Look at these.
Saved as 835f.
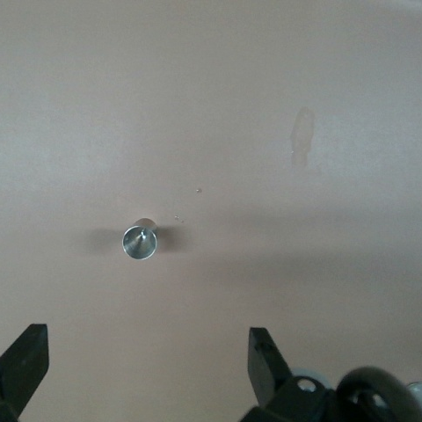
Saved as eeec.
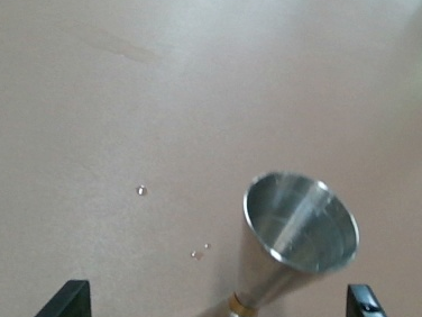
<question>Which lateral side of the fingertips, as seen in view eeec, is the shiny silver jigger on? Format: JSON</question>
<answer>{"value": "right"}</answer>
